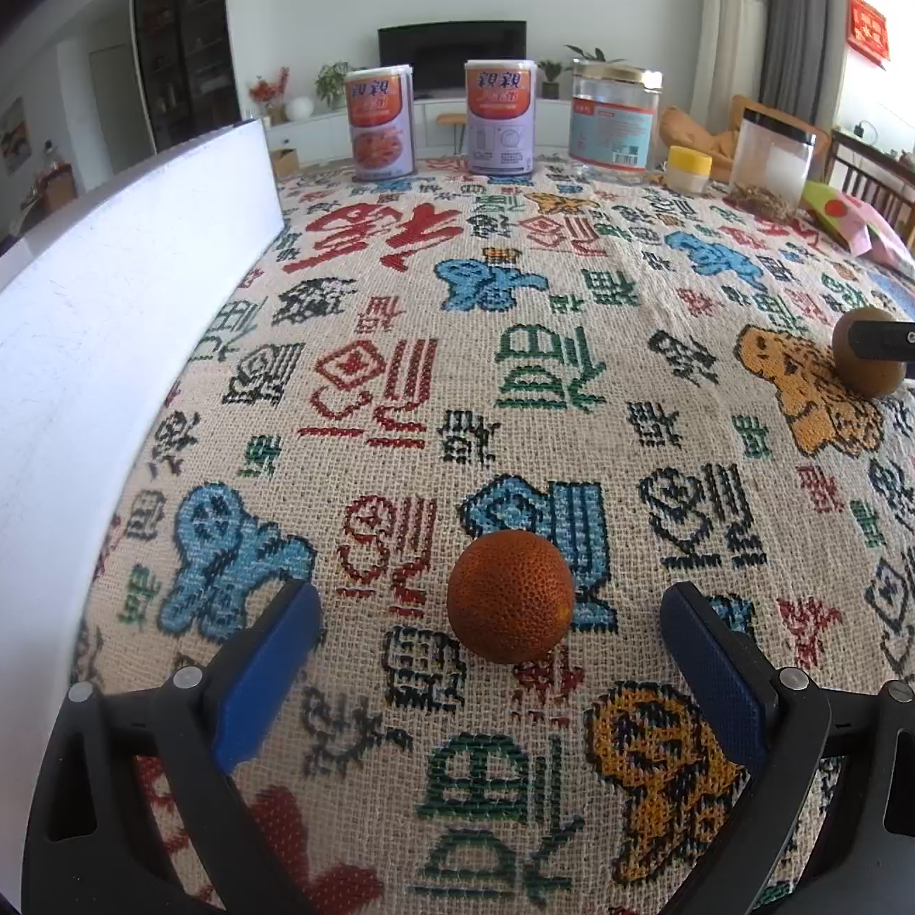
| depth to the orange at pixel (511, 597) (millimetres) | 85 |
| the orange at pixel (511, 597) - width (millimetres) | 28 |
